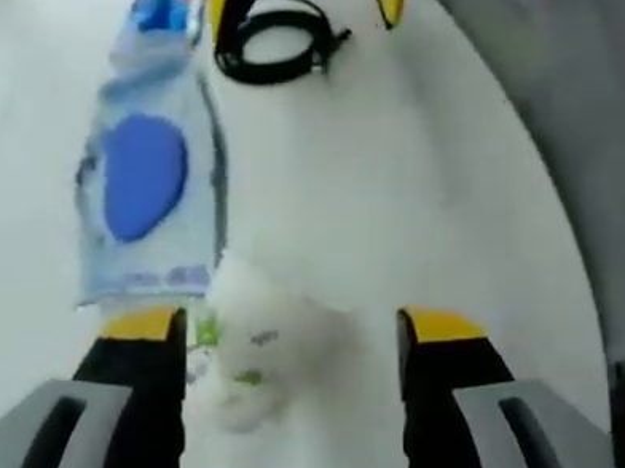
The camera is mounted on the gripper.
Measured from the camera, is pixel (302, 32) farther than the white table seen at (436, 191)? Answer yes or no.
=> Yes.
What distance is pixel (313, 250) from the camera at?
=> 21.6 centimetres.
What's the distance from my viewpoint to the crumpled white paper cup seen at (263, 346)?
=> 14.0 centimetres.
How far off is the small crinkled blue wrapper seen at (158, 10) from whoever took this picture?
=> 27.3 centimetres.
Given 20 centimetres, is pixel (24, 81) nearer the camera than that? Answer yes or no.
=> No.
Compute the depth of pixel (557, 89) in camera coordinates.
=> 21.1 centimetres.
